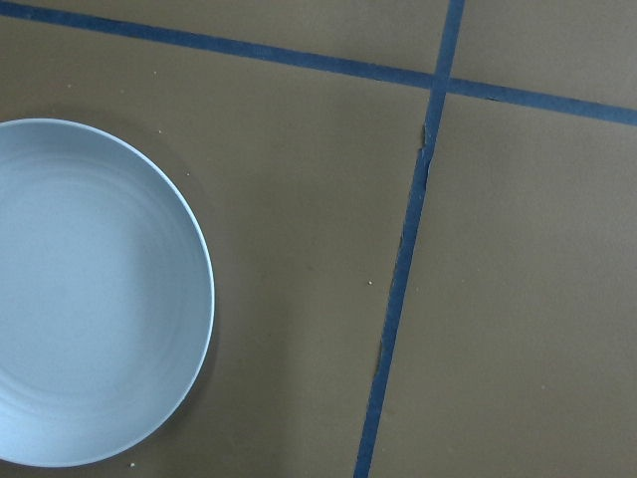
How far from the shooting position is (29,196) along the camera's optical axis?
317 mm

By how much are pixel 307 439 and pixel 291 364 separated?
54 mm

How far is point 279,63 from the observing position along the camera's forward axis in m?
0.31

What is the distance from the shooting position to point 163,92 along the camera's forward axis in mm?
317

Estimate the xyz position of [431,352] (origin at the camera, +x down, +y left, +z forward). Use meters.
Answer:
(0.079, -0.077, 0.317)

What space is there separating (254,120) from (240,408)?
0.20 m

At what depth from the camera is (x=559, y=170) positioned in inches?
12.12

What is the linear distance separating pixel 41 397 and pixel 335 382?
207 millimetres

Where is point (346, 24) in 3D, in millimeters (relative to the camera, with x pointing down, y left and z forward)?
(-143, -18, 309)

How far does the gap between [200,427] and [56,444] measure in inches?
3.81

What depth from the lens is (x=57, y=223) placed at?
31.9 cm

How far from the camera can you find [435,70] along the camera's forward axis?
0.31 m

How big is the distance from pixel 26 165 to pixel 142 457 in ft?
0.72

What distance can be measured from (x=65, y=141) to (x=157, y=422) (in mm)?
196

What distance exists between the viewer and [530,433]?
0.32 meters

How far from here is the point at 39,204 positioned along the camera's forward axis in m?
0.32

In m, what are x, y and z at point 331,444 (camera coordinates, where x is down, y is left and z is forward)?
(0.146, -0.009, 0.323)

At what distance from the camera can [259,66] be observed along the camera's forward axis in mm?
313
